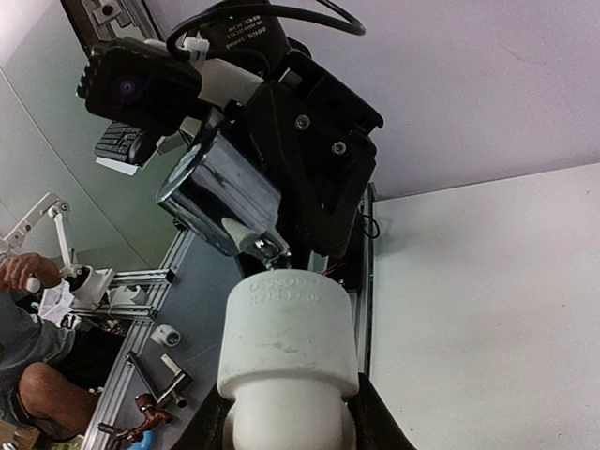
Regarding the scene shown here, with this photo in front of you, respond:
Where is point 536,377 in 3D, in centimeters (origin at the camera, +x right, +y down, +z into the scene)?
(34.5, 21.4, 33.1)

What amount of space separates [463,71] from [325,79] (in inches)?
21.06

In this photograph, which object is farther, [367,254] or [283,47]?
[367,254]

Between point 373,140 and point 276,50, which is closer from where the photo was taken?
point 276,50

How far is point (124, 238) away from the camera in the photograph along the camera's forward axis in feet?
5.55

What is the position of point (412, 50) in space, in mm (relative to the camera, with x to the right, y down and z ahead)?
(223, -329, 517)

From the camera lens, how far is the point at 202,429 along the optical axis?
0.06 metres

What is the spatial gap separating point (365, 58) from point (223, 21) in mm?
452

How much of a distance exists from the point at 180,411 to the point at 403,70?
0.77 metres

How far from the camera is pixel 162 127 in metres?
0.14

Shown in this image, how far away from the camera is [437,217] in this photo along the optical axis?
63.0 centimetres

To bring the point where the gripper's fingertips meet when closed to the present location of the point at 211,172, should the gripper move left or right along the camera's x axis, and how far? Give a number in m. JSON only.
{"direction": "left", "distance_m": 0.029}

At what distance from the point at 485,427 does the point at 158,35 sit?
868 millimetres

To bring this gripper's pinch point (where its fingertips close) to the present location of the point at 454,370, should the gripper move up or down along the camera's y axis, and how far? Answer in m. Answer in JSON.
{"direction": "down", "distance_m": 0.161}

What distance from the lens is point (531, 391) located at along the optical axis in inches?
12.68

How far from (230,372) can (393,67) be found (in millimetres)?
620

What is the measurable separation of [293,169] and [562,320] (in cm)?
51.3

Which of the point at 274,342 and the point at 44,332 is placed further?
the point at 44,332

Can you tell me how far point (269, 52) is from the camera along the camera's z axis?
193mm

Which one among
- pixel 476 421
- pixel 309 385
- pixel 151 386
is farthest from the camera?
pixel 151 386

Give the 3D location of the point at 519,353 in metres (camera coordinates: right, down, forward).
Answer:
(0.333, 0.188, 0.368)

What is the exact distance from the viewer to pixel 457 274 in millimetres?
517

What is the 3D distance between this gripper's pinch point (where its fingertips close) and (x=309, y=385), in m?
0.03

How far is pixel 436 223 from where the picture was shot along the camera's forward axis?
0.62m

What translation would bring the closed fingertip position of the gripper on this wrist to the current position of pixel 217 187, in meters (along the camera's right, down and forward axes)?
(-0.027, -0.064, 0.009)

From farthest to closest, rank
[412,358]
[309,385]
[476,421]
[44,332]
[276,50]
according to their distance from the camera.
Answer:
[44,332], [412,358], [476,421], [276,50], [309,385]

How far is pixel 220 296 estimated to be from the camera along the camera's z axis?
0.69 meters
